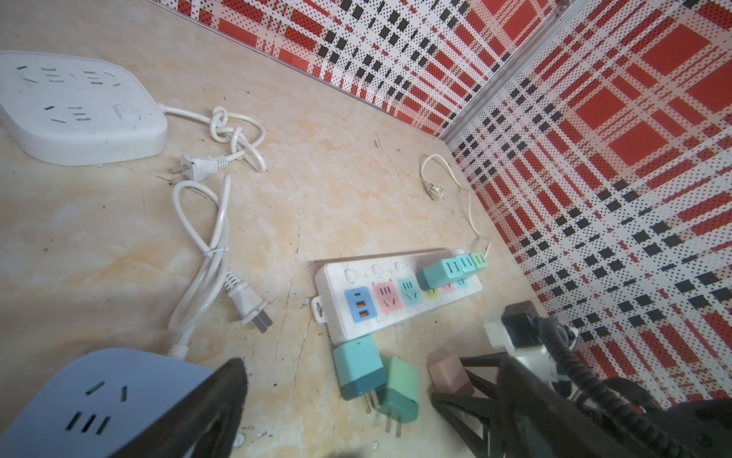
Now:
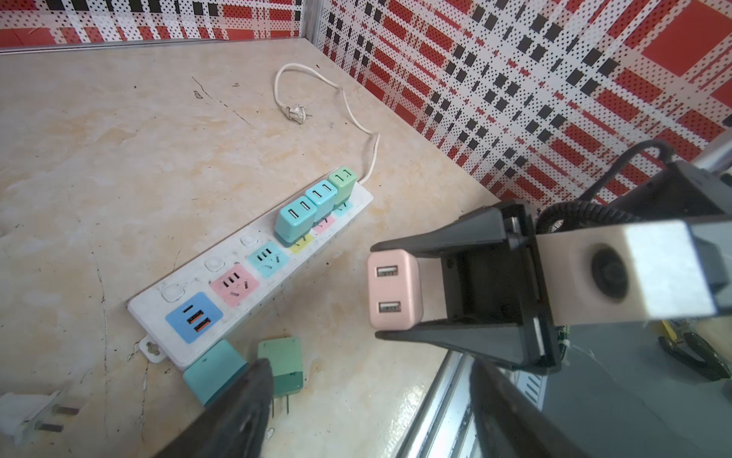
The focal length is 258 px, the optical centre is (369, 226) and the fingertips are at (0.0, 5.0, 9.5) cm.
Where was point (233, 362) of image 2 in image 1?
[376, 359]
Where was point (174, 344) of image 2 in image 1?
[346, 316]
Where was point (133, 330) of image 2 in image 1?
[308, 286]
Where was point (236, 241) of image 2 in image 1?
[392, 263]
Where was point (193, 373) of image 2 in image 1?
[350, 348]
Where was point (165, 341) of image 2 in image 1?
[341, 309]
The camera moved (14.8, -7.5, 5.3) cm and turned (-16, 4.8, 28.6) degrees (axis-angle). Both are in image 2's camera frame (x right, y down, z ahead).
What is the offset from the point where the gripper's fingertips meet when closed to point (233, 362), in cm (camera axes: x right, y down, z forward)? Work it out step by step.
In image 1: (376, 359)
Lens distortion: small
With the camera's turn undone = (376, 359) rotated by (16, -4.8, -28.6) degrees = (396, 267)
Disparity in x = 396 - 233 = 163 px
Pixels from centre = 396 - 369 = 27 px
Depth = (focal length × move right - pixels from centre × move ahead) / disparity = (258 × 14.8 - 27 × 5.3) / 163 = (3818.4 - 143.1) / 163 = 3675.3 / 163 = 22.5 cm
Right of the camera ≈ -11.9 cm
Down from the camera ≈ 11.2 cm
From the fingertips = (right, down, depth) - fingertips = (-11.9, 11.2, 22.5) - (0.0, 5.0, 9.5) = (-11.9, 6.2, 13.0) cm
Between the fingers? no
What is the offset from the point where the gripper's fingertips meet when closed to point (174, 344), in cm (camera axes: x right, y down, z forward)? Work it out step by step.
In image 1: (346, 316)
Lens distortion: small
With the camera's turn undone = (346, 316) rotated by (16, -4.8, -28.6) degrees = (353, 249)
Disparity in x = 353 - 174 = 179 px
Pixels from centre = 353 - 369 = -16 px
Depth = (focal length × move right - pixels from centre × move ahead) / disparity = (258 × 14.8 - (-16) × 5.3) / 179 = (3818.4 - (-84.8)) / 179 = 3903.2 / 179 = 21.8 cm
Right of the camera ≈ -16.6 cm
Down from the camera ≈ 9.4 cm
From the fingertips = (right, down, depth) - fingertips = (-16.6, 9.4, 21.8) - (0.0, 5.0, 9.5) = (-16.6, 4.4, 12.3) cm
Between the fingers? no
